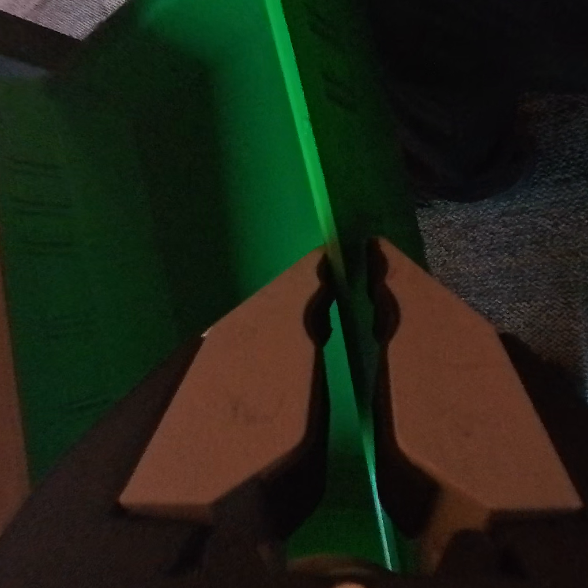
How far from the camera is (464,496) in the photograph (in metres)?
0.062

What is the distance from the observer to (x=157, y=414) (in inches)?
3.21

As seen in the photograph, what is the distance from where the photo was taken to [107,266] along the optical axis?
258 mm

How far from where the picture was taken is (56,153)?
252 millimetres

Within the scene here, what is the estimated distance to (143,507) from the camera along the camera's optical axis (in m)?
0.068

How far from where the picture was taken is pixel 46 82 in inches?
9.98

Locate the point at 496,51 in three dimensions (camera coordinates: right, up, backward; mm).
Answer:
(104, 123, -222)

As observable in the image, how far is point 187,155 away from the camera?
0.258 meters

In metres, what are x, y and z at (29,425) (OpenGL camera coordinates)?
(-0.109, -0.055, -0.215)

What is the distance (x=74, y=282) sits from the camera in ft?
0.808

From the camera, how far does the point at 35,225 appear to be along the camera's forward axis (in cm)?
24.1
